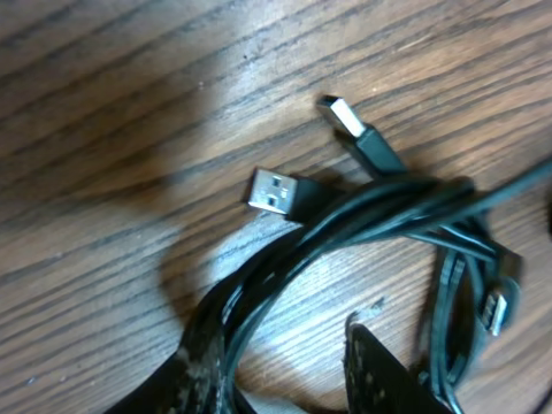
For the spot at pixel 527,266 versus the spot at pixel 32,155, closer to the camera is the spot at pixel 32,155.
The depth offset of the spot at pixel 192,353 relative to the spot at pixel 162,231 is -1.6 inches.
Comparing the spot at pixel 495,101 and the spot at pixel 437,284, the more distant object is the spot at pixel 437,284.
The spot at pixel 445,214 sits 5.0 inches from the camera.
